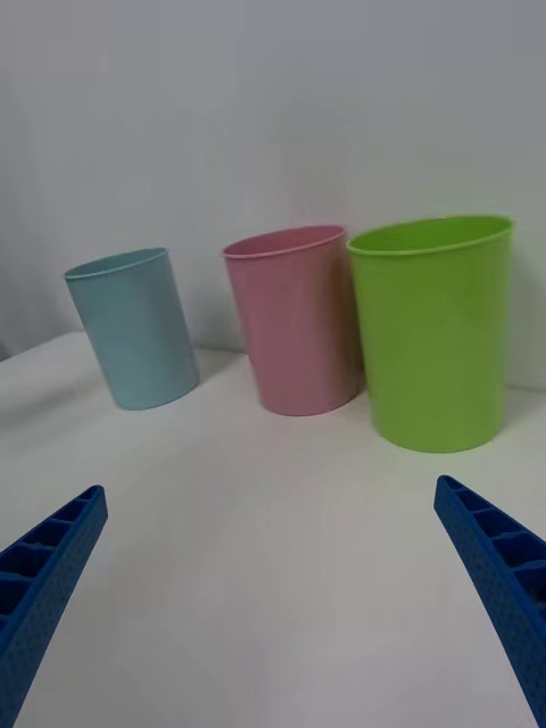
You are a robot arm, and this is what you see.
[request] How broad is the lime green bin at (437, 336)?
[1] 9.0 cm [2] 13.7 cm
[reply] 2
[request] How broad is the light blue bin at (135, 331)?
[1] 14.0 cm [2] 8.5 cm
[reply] 1
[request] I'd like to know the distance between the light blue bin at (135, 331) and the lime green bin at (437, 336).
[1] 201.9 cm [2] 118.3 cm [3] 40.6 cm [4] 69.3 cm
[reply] 3
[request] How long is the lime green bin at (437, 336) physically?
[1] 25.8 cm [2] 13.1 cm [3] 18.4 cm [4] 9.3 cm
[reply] 1
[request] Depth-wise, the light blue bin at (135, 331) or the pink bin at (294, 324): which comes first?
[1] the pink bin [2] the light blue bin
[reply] 1
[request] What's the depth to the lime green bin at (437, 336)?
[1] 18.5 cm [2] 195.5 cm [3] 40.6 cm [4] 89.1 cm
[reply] 3
